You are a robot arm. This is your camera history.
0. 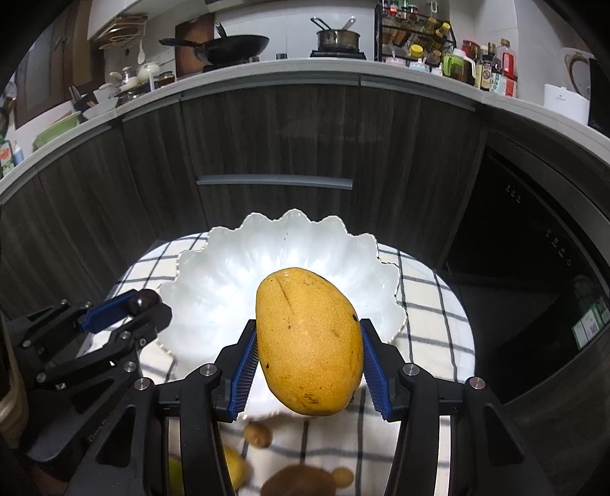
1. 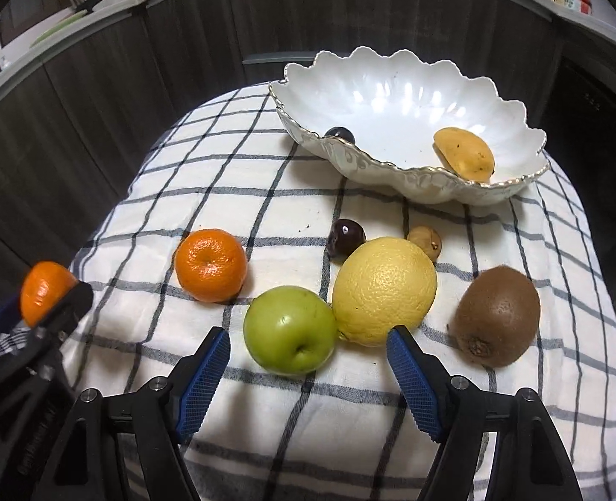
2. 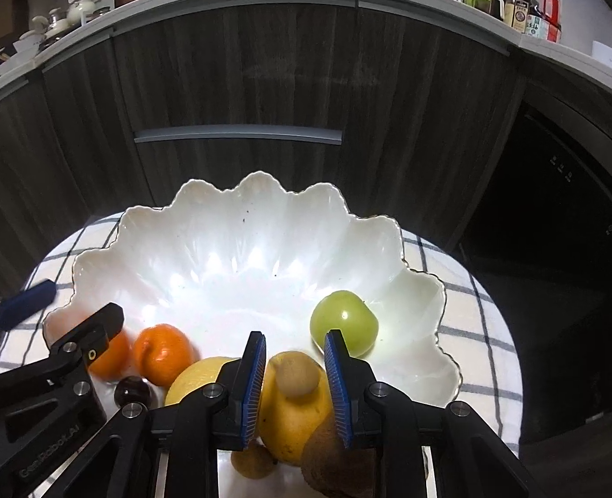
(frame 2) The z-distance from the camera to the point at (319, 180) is twenty-eight inches.
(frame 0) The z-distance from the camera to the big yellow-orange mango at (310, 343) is three inches.
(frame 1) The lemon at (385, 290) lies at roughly five inches from the camera.
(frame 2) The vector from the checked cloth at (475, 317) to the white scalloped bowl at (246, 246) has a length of nine inches.
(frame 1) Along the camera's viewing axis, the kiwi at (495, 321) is four inches out.
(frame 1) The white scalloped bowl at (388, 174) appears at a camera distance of six inches.
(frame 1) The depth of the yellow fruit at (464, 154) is seven inches.
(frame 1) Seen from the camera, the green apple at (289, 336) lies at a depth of five inches.
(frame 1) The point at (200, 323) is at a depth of six inches.
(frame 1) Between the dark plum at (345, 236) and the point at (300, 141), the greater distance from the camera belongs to the point at (300, 141).
